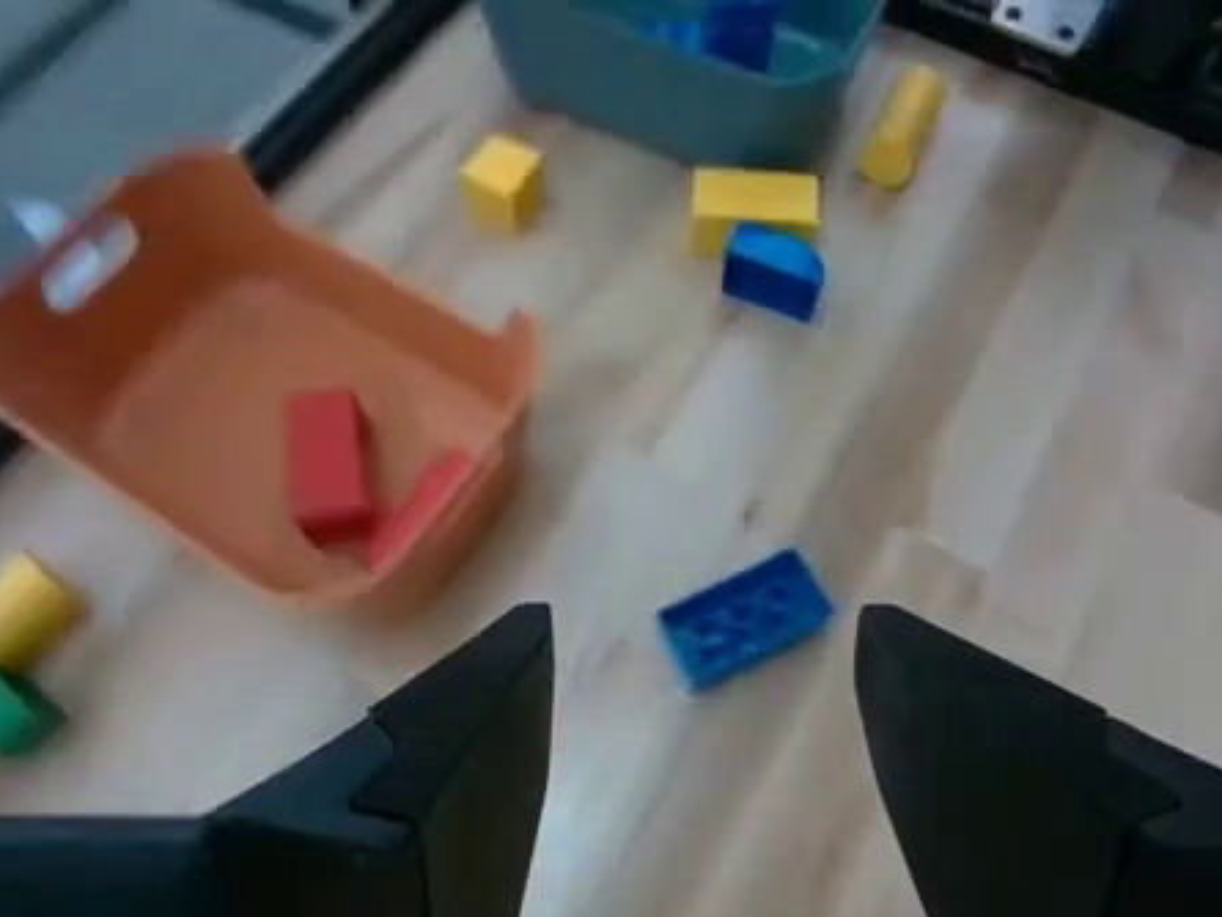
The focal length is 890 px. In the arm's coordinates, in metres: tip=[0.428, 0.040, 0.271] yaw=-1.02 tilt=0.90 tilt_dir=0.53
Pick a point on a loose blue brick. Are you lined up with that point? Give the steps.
Loose blue brick: at (748, 619)
Spot straight below the gripper: (635, 914)
Gap right in the image: about 0.045 m
Gap up in the image: about 0.106 m
Image right, in the arm's axes = (cos(yaw), sin(yaw)) = (cos(-1.02), sin(-1.02)) = (0.523, -0.852)
Image up, in the arm's axes = (-sin(yaw), cos(yaw)) = (0.852, 0.523)
Move = gap right * image right + gap up * image up = 0.045 * (0.523, -0.852) + 0.106 * (0.852, 0.523) = (0.114, 0.017) m
Goal = tip + move = (0.428, 0.040) + (0.114, 0.017) = (0.542, 0.057) m
Length of the move = sqrt(0.114^2 + 0.017^2) = 0.115 m
Lined up (within 0.02 m)? 0.115 >= 0.02, so no
